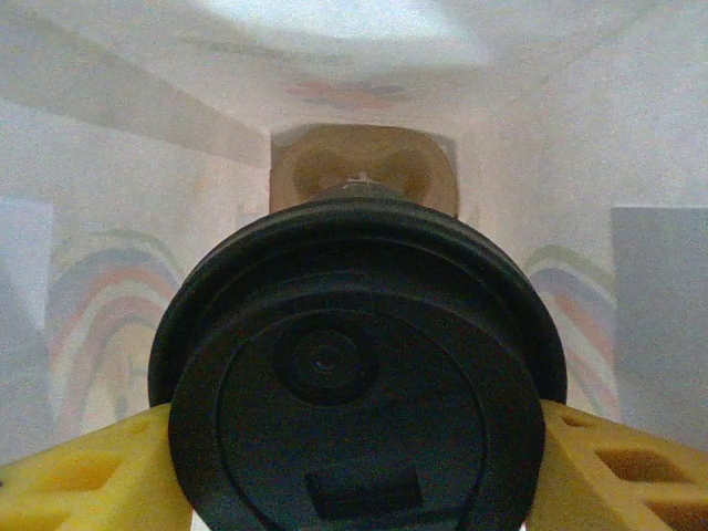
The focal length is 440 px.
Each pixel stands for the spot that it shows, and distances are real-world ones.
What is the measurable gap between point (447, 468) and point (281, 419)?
0.103ft

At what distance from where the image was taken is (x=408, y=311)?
7.0 centimetres

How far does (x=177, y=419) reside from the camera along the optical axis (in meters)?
0.076

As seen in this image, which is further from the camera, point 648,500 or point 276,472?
point 276,472

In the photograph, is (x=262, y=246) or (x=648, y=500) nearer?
(x=648, y=500)

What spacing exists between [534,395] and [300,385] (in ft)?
0.133

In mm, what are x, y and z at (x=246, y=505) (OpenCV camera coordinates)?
(-19, 44, 81)

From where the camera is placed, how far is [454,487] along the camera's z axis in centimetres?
8.0

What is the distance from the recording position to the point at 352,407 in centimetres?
7.7

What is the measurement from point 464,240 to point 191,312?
52mm

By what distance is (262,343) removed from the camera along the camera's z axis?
0.074 m

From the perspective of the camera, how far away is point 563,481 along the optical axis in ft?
0.234

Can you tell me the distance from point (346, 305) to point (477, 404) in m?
0.029

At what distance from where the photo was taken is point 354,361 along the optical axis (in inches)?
2.93

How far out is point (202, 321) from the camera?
81 millimetres

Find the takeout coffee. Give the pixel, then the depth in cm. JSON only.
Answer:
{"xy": [354, 365], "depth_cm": 7.5}

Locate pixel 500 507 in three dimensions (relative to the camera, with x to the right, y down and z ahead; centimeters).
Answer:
(2.8, 4.5, 8.0)
